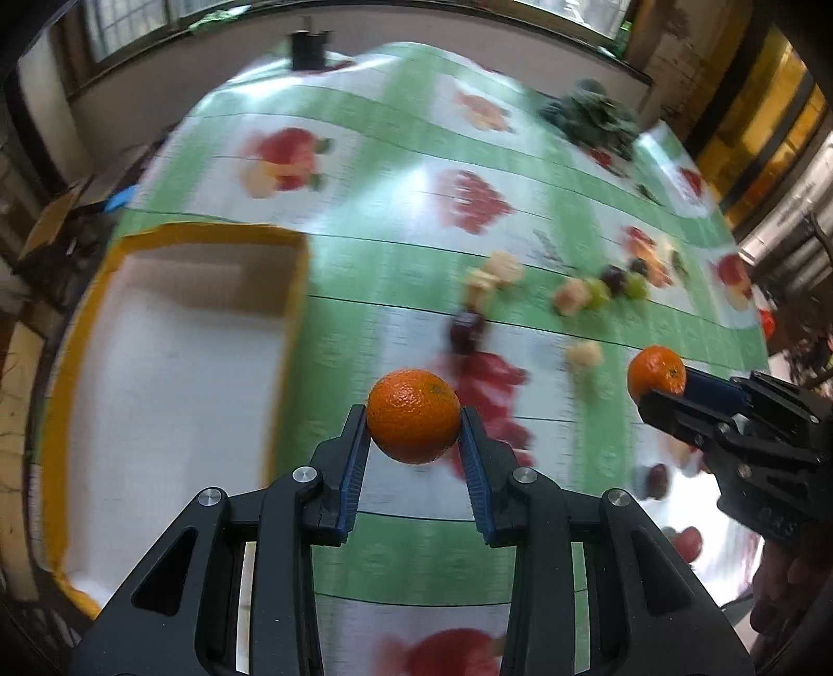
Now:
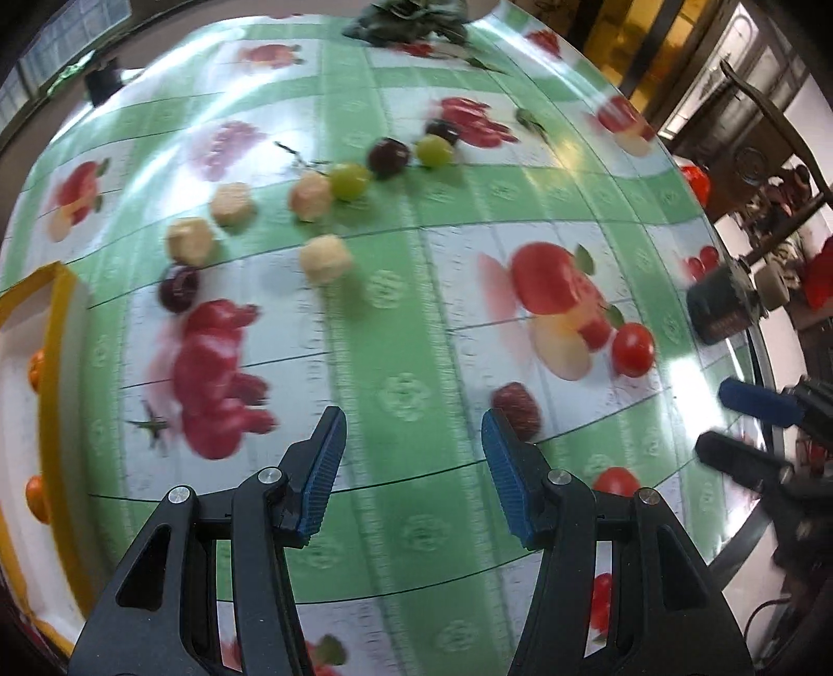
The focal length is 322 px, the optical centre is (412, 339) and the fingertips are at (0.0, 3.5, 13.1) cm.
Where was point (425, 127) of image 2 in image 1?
[628, 258]
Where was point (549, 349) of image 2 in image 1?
[675, 447]
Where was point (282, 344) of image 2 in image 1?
[543, 408]
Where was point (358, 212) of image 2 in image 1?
[593, 320]
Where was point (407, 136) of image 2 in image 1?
[612, 259]
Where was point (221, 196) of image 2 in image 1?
[496, 261]
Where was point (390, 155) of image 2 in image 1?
[616, 283]
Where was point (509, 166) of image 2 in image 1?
[667, 307]
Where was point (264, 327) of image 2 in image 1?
[531, 391]
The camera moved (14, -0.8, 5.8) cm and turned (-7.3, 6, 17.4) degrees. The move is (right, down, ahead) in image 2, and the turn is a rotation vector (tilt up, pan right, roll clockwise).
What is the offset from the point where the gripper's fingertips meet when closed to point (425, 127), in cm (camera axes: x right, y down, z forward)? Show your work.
In image 1: (628, 258)
Lens distortion: too large to triangulate
Depth ≈ 20.1 cm
Right of the camera ≈ 1.0 cm
Down from the camera ≈ -15.8 cm
From the fingertips = (right, down, depth) − fingertips = (1.0, -15.8, 20.1) − (0.0, 3.5, 13.1) = (1.0, -19.3, 7.0) cm
Would closing now pinch that exact spot? no
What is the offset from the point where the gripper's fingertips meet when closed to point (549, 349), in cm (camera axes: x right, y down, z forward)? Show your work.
In image 1: (675, 447)
Lens distortion: too large to triangulate
Depth ≈ 16.9 cm
Right of the camera ≈ 7.7 cm
Down from the camera ≈ 0.5 cm
From the fingertips = (right, down, depth) − fingertips = (7.7, 0.5, 16.9) − (0.0, 3.5, 13.1) = (7.7, -3.0, 3.8) cm
Would closing now pinch that exact spot? no
